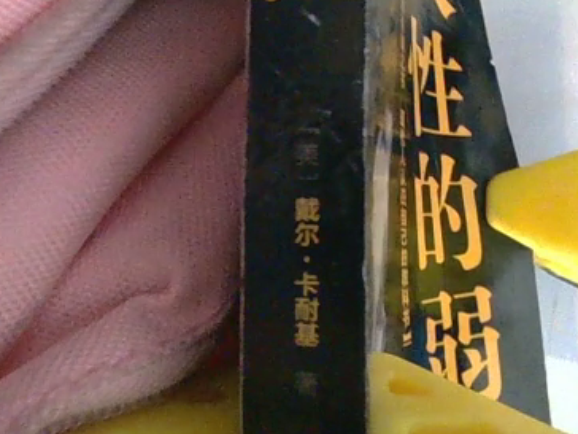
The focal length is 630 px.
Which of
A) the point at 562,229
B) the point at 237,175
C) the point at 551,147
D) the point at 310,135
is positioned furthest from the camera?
the point at 551,147

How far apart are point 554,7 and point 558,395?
0.19 metres

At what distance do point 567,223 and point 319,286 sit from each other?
12.2cm

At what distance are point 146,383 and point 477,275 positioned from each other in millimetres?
114

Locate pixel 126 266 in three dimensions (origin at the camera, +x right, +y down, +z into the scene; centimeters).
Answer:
(-2.0, 0.6, 7.9)

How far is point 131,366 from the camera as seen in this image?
0.242ft

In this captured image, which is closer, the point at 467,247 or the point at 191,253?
the point at 191,253

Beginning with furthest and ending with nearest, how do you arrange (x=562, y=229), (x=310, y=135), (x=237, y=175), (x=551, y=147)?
1. (x=551, y=147)
2. (x=562, y=229)
3. (x=237, y=175)
4. (x=310, y=135)

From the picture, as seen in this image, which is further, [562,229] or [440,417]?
[562,229]

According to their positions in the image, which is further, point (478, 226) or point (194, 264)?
point (478, 226)

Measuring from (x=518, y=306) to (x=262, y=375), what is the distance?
5.37 inches

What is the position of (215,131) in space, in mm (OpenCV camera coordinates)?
(-11, -12, 90)

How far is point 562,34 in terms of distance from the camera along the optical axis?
30.9 cm

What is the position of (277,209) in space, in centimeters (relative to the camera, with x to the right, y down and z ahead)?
(-0.1, -0.1, 6.5)

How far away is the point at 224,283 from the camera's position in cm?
8.2

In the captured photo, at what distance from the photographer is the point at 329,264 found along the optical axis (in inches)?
2.54

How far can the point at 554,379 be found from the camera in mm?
308

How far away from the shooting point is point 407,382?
8.4cm

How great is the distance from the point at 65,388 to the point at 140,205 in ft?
0.08

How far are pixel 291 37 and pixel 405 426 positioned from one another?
0.149 ft

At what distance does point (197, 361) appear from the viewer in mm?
82

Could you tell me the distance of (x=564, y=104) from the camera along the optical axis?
0.31 m

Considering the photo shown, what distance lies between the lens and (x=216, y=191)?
85 millimetres
